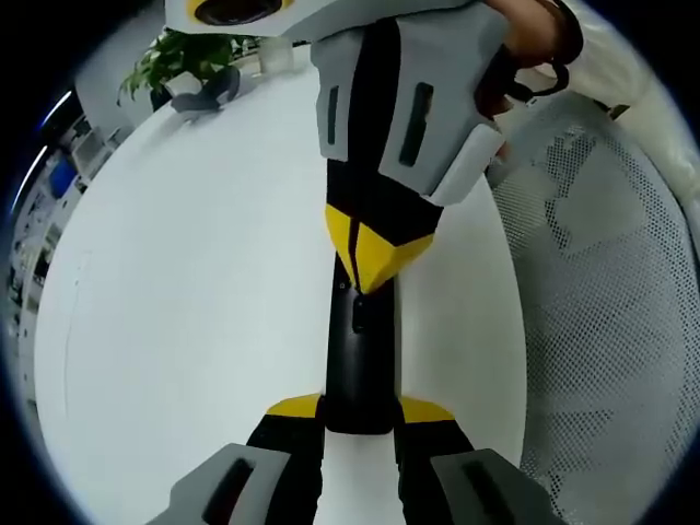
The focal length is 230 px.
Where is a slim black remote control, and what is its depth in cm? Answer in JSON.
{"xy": [356, 350], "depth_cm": 12.6}
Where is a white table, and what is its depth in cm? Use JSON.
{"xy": [197, 306], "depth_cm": 14.7}
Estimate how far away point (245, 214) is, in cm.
18.3
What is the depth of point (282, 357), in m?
0.14
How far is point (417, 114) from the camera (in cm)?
5.6
